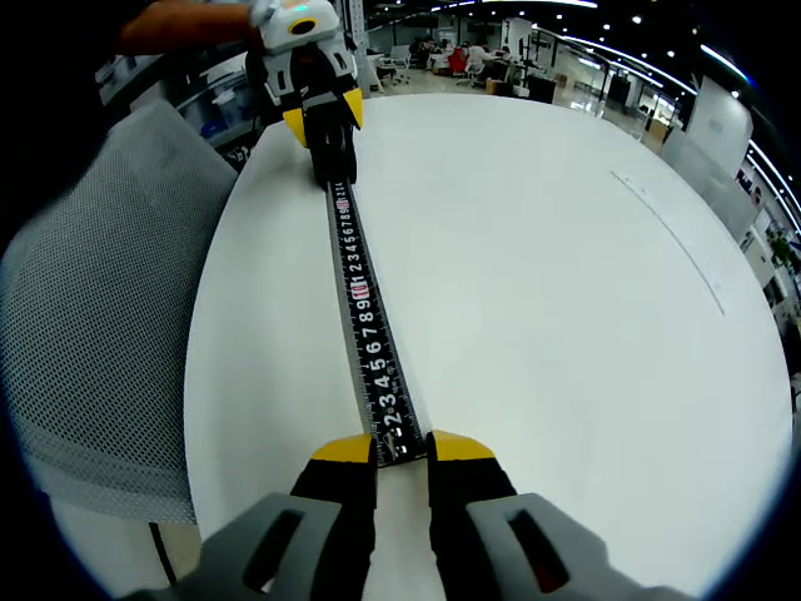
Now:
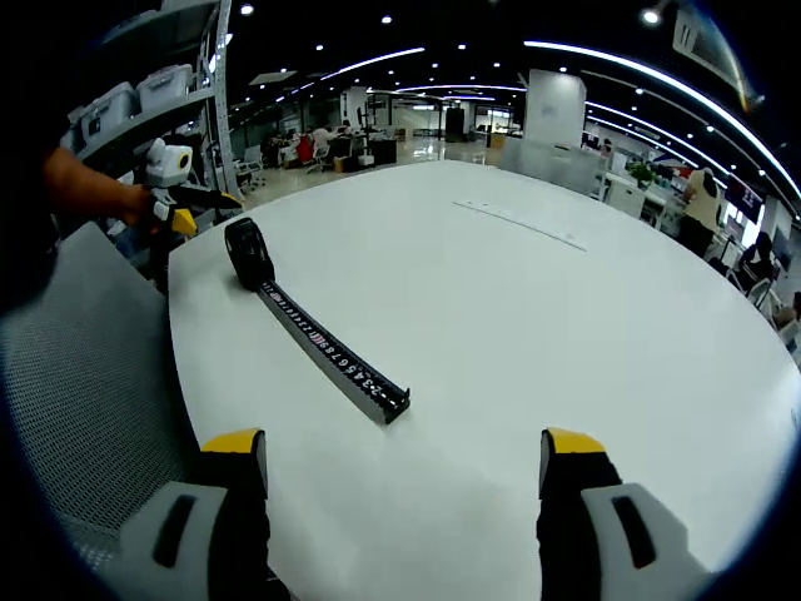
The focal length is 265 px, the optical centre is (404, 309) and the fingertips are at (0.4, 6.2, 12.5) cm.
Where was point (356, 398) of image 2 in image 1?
[358, 394]
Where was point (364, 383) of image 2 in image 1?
[377, 381]
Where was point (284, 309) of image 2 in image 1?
[342, 227]
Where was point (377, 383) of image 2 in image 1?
[393, 390]
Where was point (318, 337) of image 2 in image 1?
[362, 288]
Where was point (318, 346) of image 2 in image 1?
[353, 301]
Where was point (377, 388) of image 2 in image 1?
[389, 398]
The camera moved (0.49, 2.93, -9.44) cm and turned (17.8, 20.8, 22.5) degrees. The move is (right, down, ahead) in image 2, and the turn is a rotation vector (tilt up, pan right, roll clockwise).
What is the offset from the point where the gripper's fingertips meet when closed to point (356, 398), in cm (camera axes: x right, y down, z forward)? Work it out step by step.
In image 1: (358, 394)
Lens distortion: small
Without the rotation = (358, 394) rotated by (-17.8, -20.8, -22.5) degrees = (300, 555)
Disparity in y = 555 - 398 = 157 px
Pixels from centre = 555 - 309 = 246 px
Depth = (focal length × move down - pixels from centre × move ahead) / disparity = (265 × 2.93 - 246 × (-9.44)) / 157 = (776.45 - (-2322.24)) / 157 = 3098.69 / 157 = 19.7 cm
Right of the camera ≈ -3.8 cm
Down from the camera ≈ 7.0 cm
Offset = (right, down, depth) - fingertips = (-3.8, 7.0, 19.7) - (0.4, 6.2, 12.5) = (-4.2, 0.8, 7.2) cm
If I closed now, would that point be between the fingertips? no
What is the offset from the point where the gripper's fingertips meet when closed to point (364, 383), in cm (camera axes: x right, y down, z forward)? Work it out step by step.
In image 1: (377, 381)
Lens distortion: small
Without the rotation = (377, 381) rotated by (-17.8, -20.8, -22.5) degrees = (319, 521)
Disparity in y = 521 - 383 = 138 px
Pixels from centre = 521 - 309 = 212 px
Depth = (focal length × move down - pixels from centre × move ahead) / disparity = (265 × 2.93 - 212 × (-9.44)) / 138 = (776.45 - (-2001.28)) / 138 = 2777.73 / 138 = 20.1 cm
Right of the camera ≈ -3.1 cm
Down from the camera ≈ 5.8 cm
Offset = (right, down, depth) - fingertips = (-3.1, 5.8, 20.1) - (0.4, 6.2, 12.5) = (-3.5, -0.4, 7.6) cm
If I closed now, would that point be between the fingertips? no
